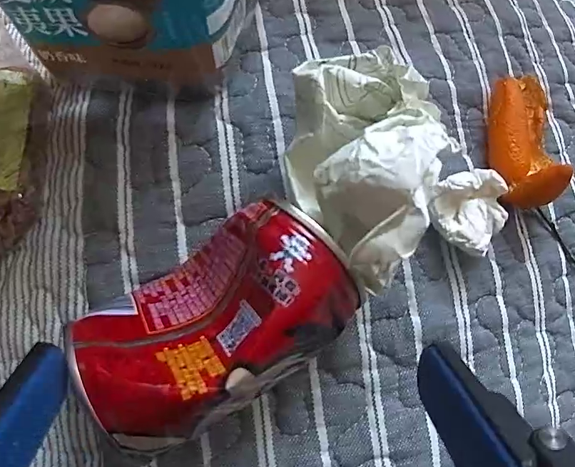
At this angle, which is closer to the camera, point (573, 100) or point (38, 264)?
point (38, 264)

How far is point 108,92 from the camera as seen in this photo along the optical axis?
0.179 m

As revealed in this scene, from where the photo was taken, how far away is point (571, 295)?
0.176 metres

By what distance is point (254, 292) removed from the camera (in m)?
0.116

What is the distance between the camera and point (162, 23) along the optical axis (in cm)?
12.9

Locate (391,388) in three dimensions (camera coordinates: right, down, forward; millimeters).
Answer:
(41, 59, 158)

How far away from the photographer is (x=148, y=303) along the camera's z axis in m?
0.135

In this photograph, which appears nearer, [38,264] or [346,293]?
[346,293]

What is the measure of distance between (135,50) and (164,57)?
0.037 ft

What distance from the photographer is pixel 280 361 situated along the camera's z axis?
0.363ft

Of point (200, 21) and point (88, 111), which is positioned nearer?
point (200, 21)

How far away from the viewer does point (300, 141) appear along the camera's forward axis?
145mm

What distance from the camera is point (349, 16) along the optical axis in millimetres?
199

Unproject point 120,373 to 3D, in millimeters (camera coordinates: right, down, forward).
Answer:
(-43, 37, 104)

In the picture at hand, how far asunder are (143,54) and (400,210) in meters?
0.110

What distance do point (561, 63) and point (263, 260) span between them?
0.713ft

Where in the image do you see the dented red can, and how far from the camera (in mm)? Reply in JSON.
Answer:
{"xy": [212, 328], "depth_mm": 118}

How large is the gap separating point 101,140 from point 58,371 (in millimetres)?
108
